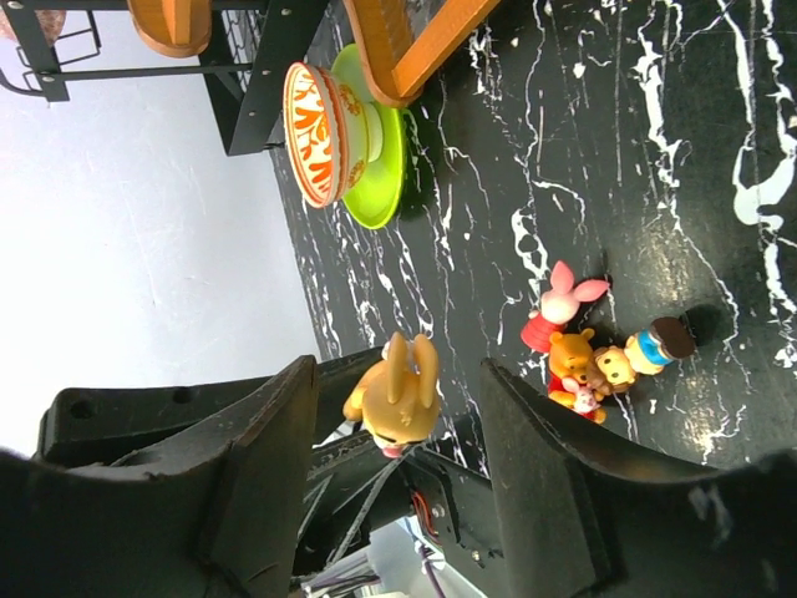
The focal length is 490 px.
Query: In which lateral direction, left or right, does the pink-eared toy at (561, 304) sit relative to the gripper?
A. right B. left
Result: A
Query: How far off is the green plate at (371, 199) from the hand's fingertips?
A. 456 mm B. 941 mm C. 317 mm D. 655 mm
Result: C
Query: Compute the distance along the gripper's forward axis from the finger tips to the pink-eared toy at (561, 304).
A. 82 mm B. 166 mm
Result: A
Query: Tell me the sideways distance I'd have to cover to line up with the brown toy at (394, 399).
Result: 1 mm left
Query: For this image, determine the depth of the brown toy at (394, 399).
A. 138 mm B. 1340 mm C. 628 mm D. 294 mm
Result: A
